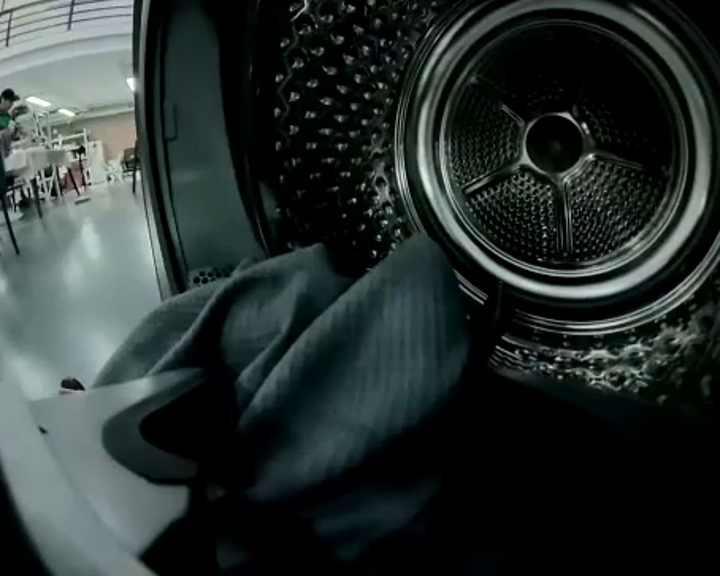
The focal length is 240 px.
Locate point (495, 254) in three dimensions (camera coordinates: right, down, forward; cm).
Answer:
(25.9, -5.7, 42.2)

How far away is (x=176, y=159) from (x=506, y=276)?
1.652 ft

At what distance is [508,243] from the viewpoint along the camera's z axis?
397mm

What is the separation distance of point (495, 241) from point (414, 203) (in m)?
0.176

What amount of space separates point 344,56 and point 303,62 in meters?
0.074

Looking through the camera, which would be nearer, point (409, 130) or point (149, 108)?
point (149, 108)

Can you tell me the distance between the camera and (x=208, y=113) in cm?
14.7

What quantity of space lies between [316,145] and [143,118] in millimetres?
254

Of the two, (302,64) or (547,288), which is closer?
(302,64)

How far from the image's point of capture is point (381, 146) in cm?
41.2

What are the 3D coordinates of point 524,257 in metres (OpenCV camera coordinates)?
(0.294, -0.045, 0.382)

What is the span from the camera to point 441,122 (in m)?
0.392

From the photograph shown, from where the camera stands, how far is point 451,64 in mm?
305

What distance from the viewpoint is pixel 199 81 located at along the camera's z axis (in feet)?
0.408

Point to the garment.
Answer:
(327,373)

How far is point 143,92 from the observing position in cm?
9.9

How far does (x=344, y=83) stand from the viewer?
30.1cm

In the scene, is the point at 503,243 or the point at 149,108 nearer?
the point at 149,108
